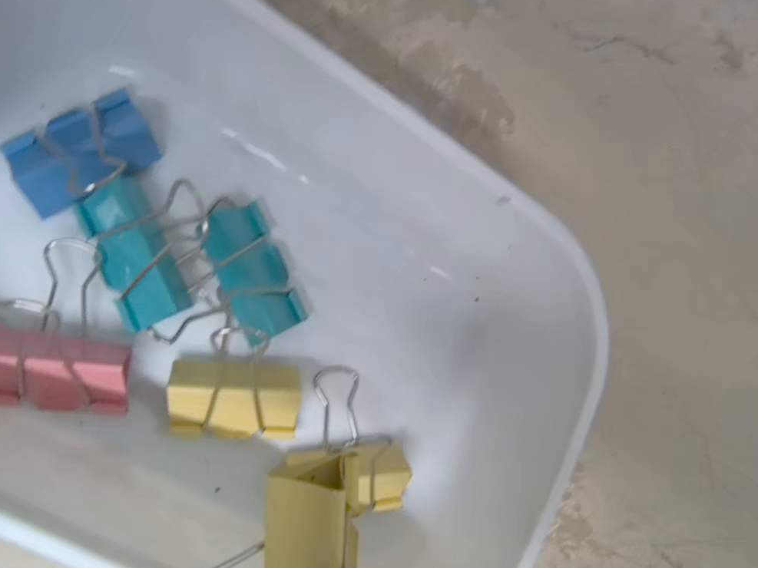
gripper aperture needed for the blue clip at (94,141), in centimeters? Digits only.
2.9
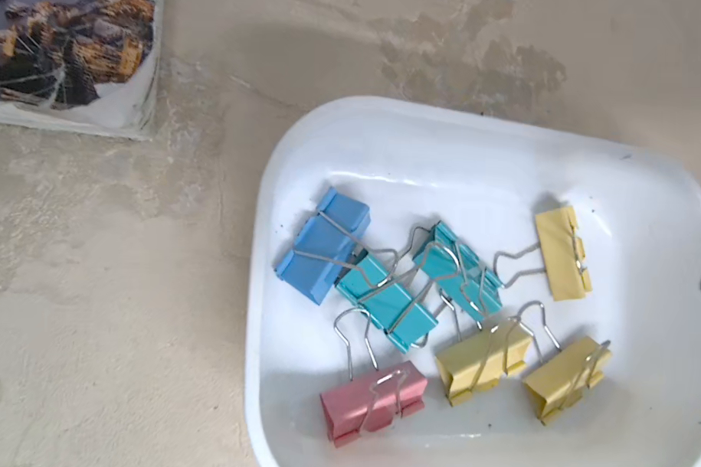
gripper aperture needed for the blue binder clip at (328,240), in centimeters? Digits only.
2.8
